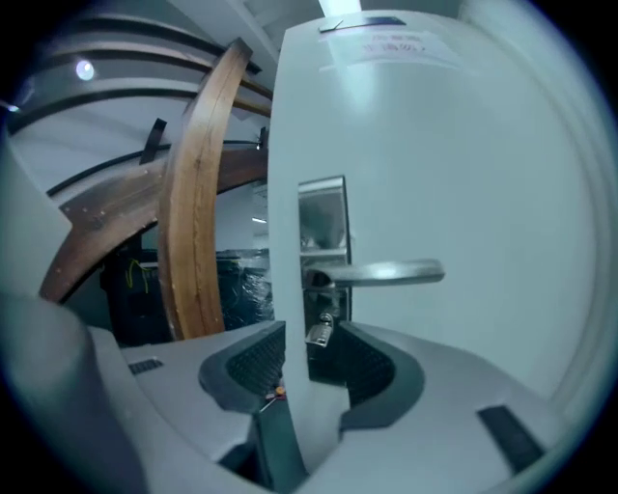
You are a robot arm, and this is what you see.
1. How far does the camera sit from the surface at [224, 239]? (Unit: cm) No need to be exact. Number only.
182
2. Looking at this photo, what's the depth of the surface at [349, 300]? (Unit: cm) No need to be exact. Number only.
17
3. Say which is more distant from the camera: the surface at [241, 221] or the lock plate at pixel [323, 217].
surface at [241, 221]
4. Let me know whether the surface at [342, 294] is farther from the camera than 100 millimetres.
Yep
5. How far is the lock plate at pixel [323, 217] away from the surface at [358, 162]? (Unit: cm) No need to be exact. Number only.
8
